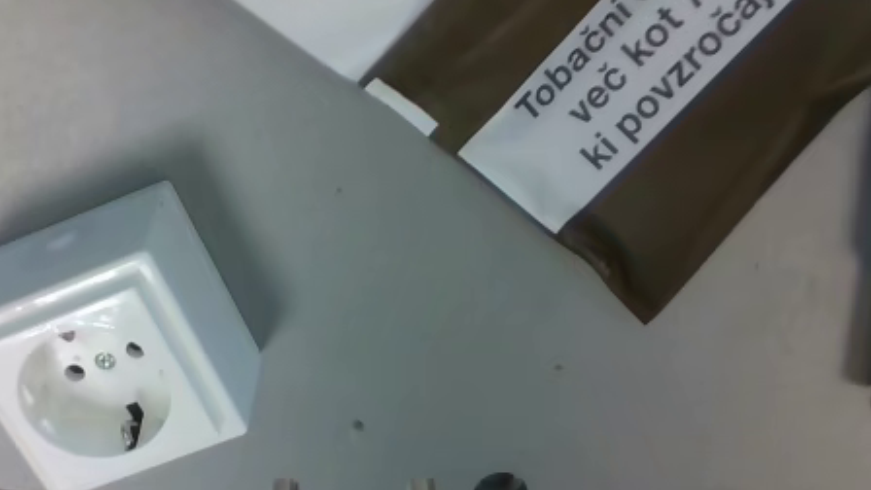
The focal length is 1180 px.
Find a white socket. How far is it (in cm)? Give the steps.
Location: (100, 333)
Edges: (54, 225), (149, 465)
Size in the image = √((149 − 54)² + (465 − 225)²) = 258 px
Physical size ≈ 7.6 cm
Distance from the camera = focal length × physical size / size in the image = 1180 × 7.6 / 258 = 34.8 cm
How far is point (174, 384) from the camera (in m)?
0.315
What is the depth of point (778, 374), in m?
0.375
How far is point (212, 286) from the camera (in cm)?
34.4
